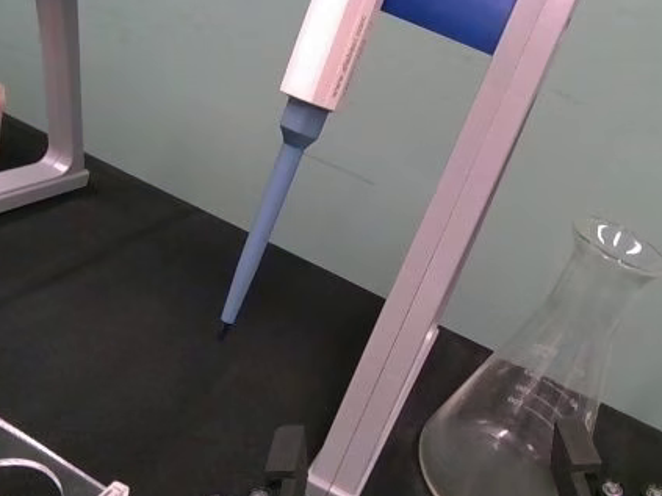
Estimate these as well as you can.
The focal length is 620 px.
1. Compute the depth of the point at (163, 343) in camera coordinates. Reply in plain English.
The point at (163, 343) sits about 0.353 m away.
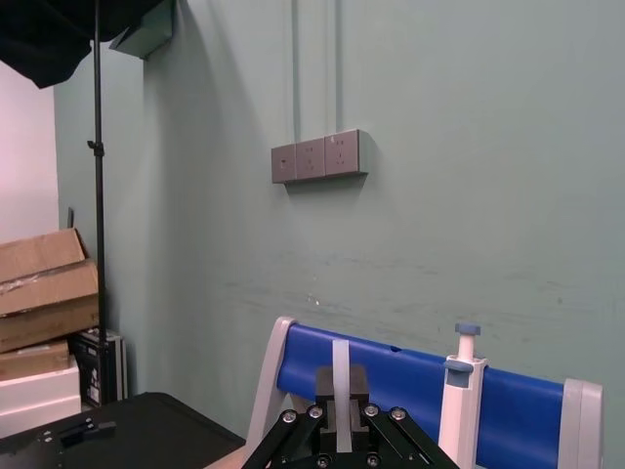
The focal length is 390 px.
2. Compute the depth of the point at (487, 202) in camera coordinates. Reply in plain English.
The point at (487, 202) sits about 0.645 m away.
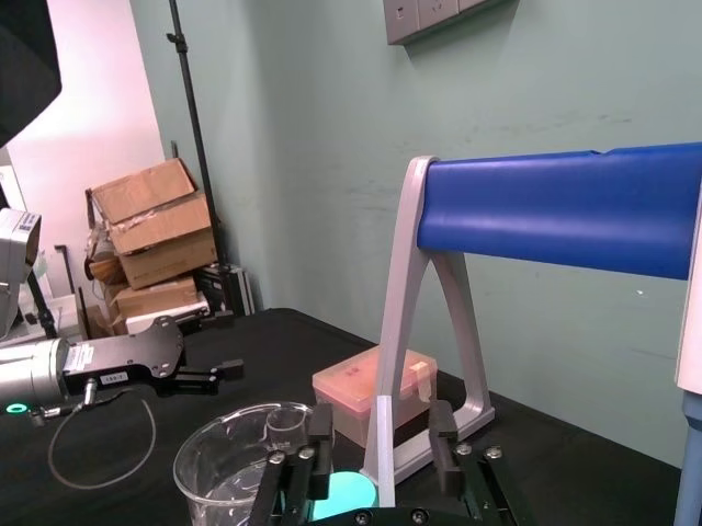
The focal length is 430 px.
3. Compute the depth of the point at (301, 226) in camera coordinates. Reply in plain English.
The point at (301, 226) sits about 1.327 m away.
